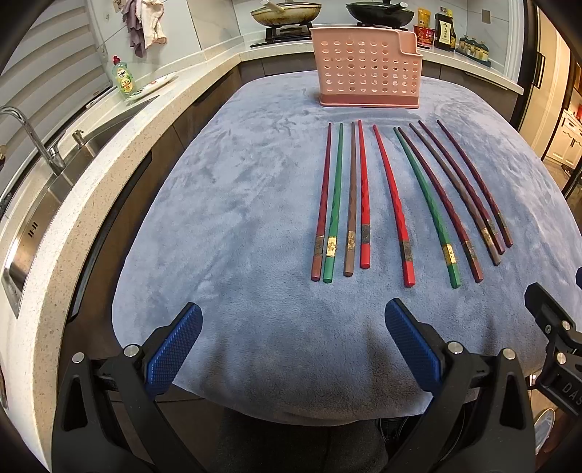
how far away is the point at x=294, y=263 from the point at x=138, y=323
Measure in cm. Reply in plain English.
The point at x=294, y=263 lies at a distance from the point at x=138, y=323 of about 16.5 centimeters.

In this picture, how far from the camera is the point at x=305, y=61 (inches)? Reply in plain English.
The distance between the lens and the point at x=305, y=61 is 25.1 inches.

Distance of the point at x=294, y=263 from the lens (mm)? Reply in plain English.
The z-distance from the camera to the point at x=294, y=263 is 182 millimeters.

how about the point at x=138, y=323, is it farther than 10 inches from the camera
nope

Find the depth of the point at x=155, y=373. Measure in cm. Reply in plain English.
The distance between the lens and the point at x=155, y=373 is 5.9 centimeters.

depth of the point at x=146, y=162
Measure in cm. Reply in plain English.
The point at x=146, y=162 sits 29.7 centimeters from the camera.

